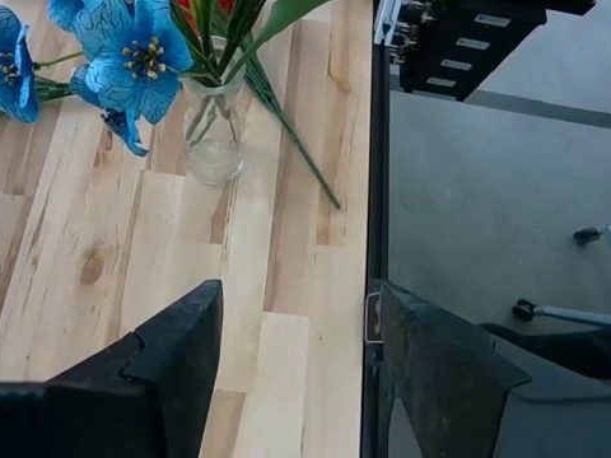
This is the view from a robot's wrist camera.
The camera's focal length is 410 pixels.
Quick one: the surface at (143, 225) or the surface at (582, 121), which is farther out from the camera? surface at (582, 121)
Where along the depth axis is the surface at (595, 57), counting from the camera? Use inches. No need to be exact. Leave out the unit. 72
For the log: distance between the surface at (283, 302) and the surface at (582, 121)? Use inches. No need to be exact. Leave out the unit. 70
